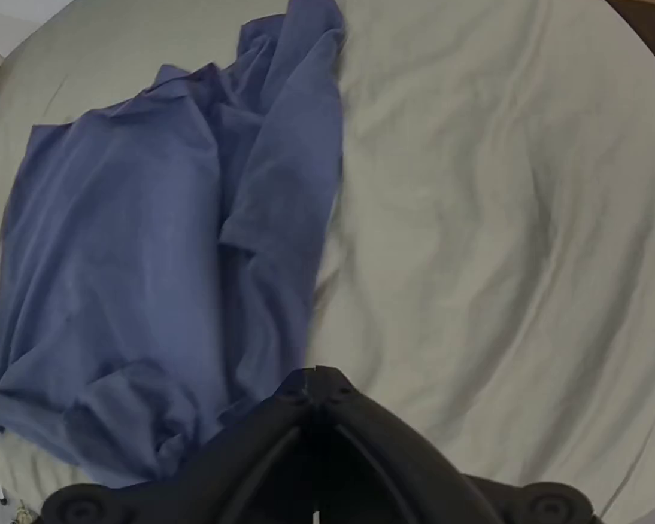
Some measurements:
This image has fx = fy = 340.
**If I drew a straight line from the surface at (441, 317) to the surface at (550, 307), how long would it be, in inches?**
They're about 3.4 inches apart.

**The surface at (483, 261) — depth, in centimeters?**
I'd estimate 24.0 centimeters.

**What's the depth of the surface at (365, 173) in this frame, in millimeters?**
275 millimeters, roughly.

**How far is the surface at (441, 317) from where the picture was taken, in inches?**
I'd estimate 9.3 inches.

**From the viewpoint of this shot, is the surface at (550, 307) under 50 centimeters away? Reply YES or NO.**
YES

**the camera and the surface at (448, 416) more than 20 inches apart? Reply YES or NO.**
NO

